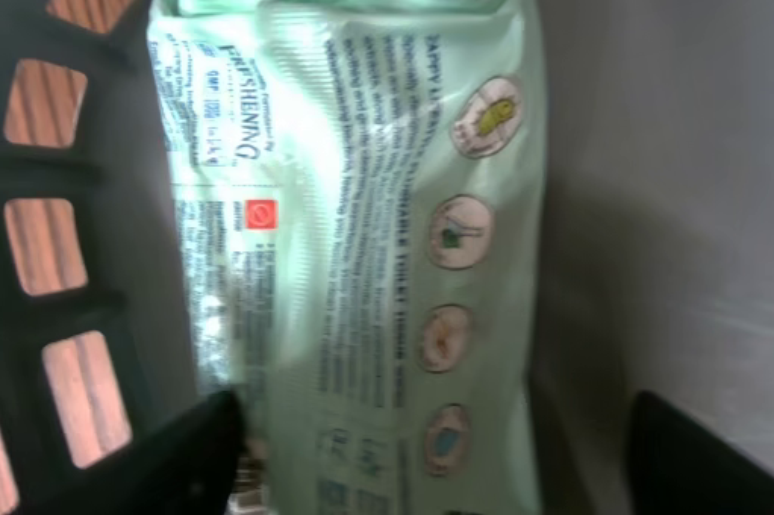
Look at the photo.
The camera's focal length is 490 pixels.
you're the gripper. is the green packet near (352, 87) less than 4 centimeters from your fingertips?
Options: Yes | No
No
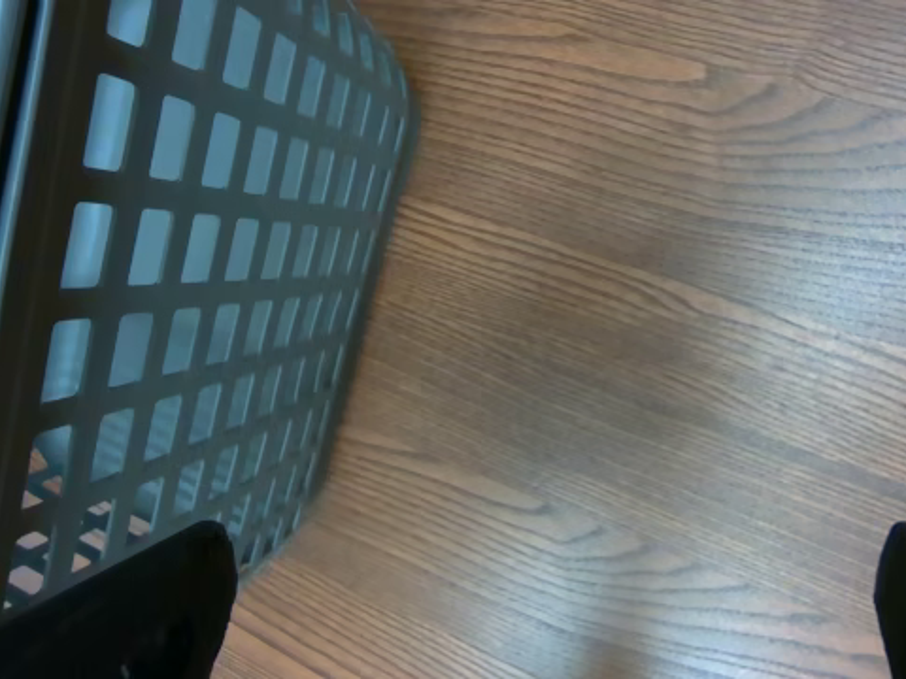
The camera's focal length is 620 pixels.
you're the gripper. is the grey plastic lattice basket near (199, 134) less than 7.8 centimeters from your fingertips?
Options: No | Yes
No
